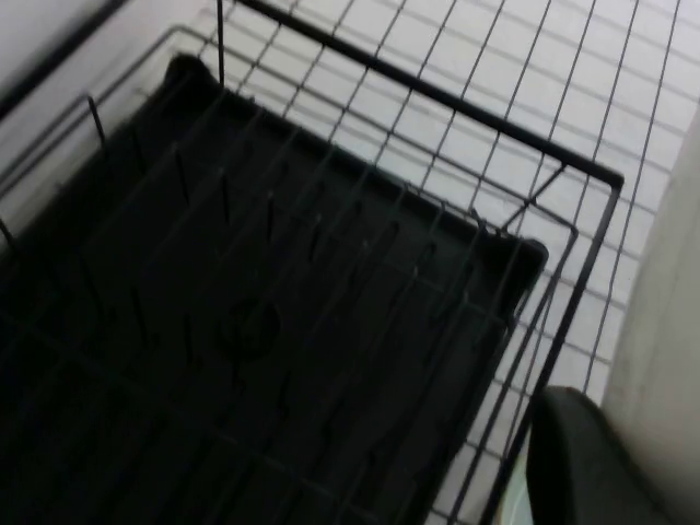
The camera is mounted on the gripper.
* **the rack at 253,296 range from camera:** 40.9cm
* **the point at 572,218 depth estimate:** 49.7cm
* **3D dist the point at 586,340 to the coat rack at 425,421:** No coat rack in view
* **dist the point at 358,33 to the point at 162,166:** 20.2cm
